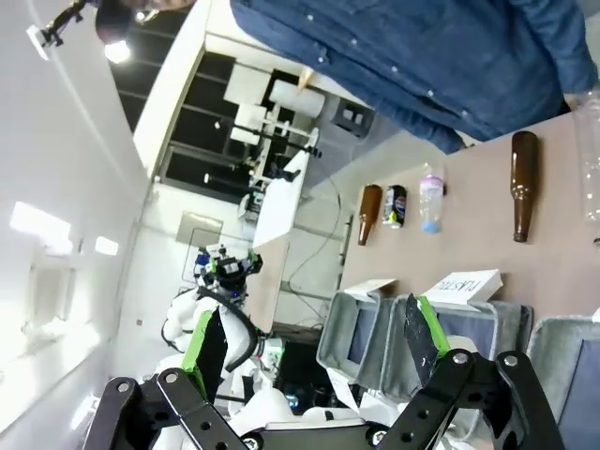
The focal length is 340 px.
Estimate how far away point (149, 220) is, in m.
5.39
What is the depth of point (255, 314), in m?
2.25
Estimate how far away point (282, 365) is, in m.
1.95
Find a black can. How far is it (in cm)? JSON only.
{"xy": [395, 208], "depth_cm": 88.5}
